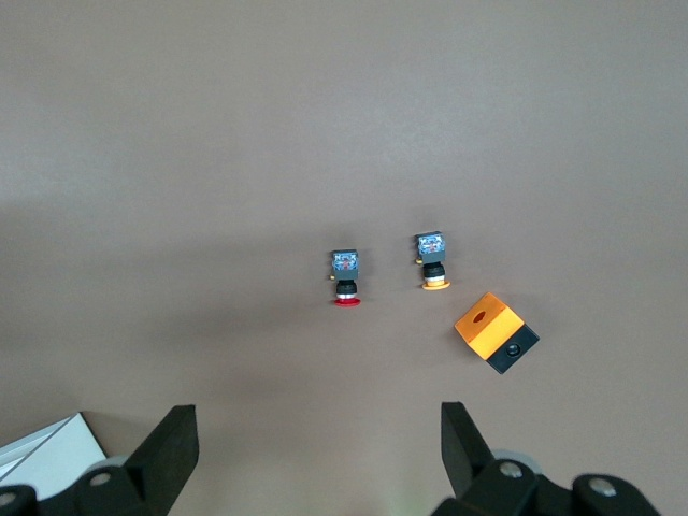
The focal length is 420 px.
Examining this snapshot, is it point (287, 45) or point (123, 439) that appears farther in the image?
point (123, 439)

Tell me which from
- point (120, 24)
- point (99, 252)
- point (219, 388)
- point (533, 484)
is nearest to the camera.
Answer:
point (533, 484)

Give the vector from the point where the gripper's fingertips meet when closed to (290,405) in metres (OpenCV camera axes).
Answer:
(-0.075, 0.166, 0.478)

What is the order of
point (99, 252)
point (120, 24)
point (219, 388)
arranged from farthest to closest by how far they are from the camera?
1. point (219, 388)
2. point (99, 252)
3. point (120, 24)

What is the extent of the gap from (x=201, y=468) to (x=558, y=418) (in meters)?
0.571

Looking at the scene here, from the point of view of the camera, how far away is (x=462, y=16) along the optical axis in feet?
1.754

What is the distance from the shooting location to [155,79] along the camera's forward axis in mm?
549

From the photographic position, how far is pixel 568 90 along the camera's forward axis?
553mm

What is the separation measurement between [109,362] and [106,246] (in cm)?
17.9

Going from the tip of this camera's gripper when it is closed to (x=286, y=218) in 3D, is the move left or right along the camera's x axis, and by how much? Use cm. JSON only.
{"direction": "left", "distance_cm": 7.3}

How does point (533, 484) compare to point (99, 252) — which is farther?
point (99, 252)

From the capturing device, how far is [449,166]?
572mm

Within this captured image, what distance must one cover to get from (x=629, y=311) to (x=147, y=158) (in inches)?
28.65

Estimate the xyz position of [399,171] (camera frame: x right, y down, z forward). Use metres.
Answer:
(0.073, -0.122, 0.573)

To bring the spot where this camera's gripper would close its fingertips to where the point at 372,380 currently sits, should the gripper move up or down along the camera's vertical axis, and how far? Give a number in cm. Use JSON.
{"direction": "down", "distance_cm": 12.4}

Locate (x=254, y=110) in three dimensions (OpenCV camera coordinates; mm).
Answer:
(-124, -201, 557)

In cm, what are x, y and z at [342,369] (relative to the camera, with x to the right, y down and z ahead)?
(-0.6, 16.6, 63.0)

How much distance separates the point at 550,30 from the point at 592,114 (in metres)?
0.124

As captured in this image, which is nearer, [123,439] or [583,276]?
[583,276]

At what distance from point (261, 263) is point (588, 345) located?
1.650 ft

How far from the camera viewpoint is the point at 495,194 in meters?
0.579

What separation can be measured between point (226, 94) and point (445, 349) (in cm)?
47.7

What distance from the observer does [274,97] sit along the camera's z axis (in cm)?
55.4

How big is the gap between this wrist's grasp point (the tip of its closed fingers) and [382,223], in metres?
0.442

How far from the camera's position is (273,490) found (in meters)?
0.670

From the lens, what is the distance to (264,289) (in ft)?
1.985

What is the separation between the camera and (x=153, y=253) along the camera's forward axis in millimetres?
595
